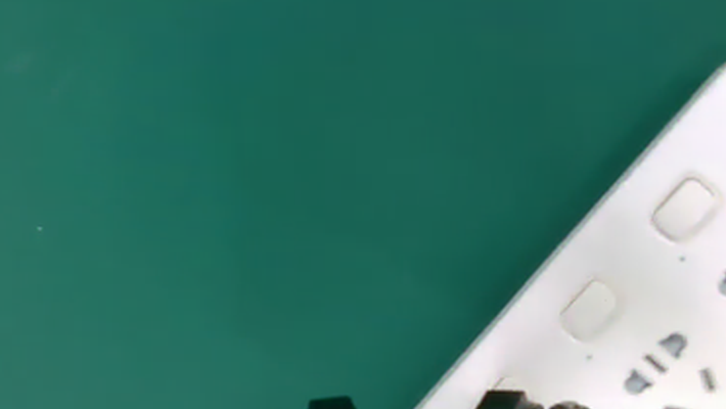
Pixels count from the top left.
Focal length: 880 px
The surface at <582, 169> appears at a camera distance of 11.7 inches.
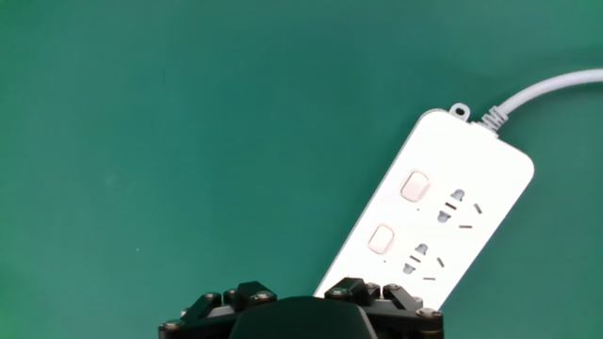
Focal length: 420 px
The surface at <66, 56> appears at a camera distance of 13.6 inches.
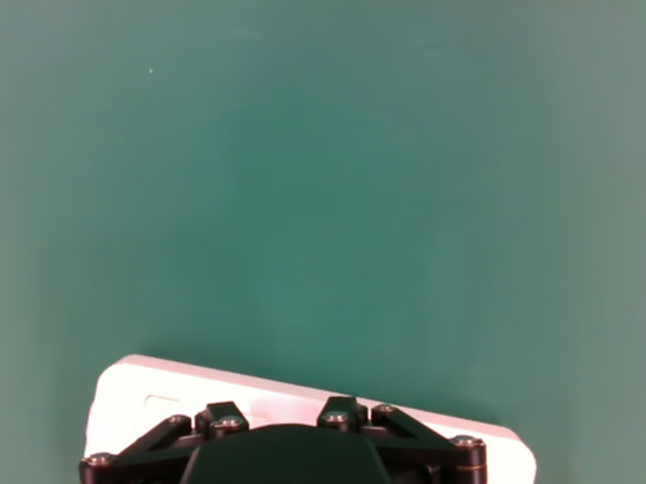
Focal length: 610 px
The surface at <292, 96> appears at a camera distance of 12.3 inches.
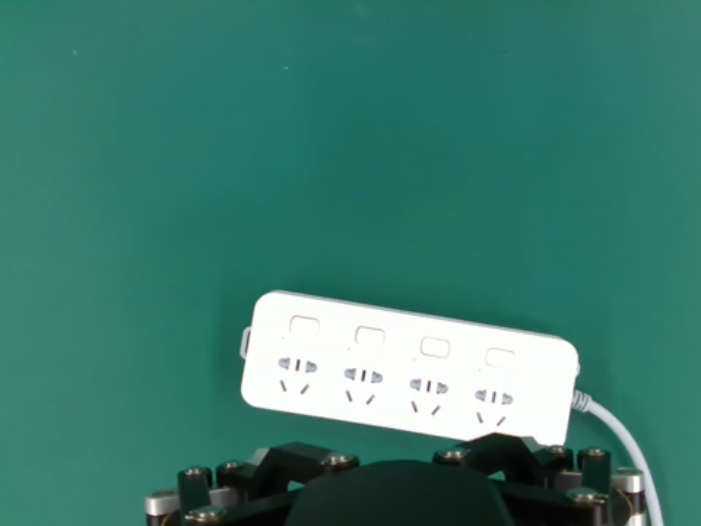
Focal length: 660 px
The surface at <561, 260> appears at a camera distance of 17.2 inches.
